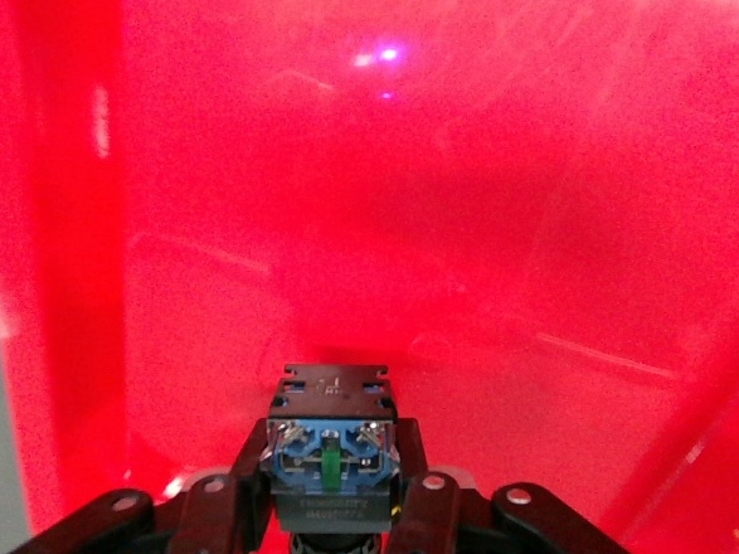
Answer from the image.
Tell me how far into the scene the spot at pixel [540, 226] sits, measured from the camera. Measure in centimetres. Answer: In camera coordinates, the spot at pixel [540, 226] has a depth of 14.8 centimetres.
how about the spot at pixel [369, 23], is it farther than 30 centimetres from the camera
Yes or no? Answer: No.
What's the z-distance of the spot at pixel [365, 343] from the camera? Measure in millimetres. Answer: Along the camera's viewing axis, the spot at pixel [365, 343] is 171 millimetres out.
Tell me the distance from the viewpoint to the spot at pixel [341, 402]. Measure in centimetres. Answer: The distance between the lens and the spot at pixel [341, 402] is 12.8 centimetres.
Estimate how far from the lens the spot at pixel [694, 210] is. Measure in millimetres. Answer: Seen from the camera, the spot at pixel [694, 210] lies at a depth of 143 millimetres.
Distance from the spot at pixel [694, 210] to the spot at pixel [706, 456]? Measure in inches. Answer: Taking depth into account, the spot at pixel [706, 456] and the spot at pixel [694, 210] are 3.8 inches apart.
